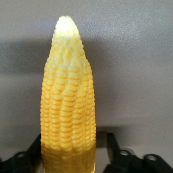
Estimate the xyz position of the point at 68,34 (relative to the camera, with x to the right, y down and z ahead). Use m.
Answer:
(-0.013, -0.037, 0.100)

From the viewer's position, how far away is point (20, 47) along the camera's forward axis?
0.12m

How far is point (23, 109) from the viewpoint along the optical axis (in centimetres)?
14.2

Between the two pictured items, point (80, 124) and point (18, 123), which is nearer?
point (80, 124)

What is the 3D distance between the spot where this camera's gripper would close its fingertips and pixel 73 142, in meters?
0.06

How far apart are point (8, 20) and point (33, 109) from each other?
0.275ft

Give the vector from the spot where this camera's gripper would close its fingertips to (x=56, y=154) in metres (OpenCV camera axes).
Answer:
(-0.012, -0.007, -0.055)

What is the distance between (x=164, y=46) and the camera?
0.412ft

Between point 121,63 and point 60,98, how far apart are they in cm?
6.7

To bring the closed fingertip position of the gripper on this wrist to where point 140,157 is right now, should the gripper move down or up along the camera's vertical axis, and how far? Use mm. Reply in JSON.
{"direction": "down", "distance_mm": 23}

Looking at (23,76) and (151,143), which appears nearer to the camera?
(23,76)

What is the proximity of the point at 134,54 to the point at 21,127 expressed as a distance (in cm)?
13.7

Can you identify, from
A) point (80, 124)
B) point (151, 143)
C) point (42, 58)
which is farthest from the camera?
point (151, 143)

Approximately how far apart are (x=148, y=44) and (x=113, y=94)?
5.6cm

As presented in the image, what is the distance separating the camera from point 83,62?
103 millimetres

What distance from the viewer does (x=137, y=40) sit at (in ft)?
0.41

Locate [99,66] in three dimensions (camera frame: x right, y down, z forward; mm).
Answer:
(13, -19, 130)

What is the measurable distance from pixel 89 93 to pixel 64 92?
2.0cm

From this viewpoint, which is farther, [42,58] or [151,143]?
[151,143]

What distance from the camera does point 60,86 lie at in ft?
0.32

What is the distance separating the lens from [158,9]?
0.12 m

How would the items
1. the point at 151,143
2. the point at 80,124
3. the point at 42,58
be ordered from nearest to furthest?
the point at 80,124
the point at 42,58
the point at 151,143

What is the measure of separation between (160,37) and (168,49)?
14 millimetres

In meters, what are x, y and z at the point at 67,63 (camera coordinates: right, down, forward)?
(-0.013, -0.016, 0.098)

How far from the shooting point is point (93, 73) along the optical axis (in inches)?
5.21

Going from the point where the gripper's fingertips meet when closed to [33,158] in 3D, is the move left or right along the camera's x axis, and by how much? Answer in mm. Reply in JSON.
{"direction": "left", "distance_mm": 34}

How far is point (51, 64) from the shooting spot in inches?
3.88
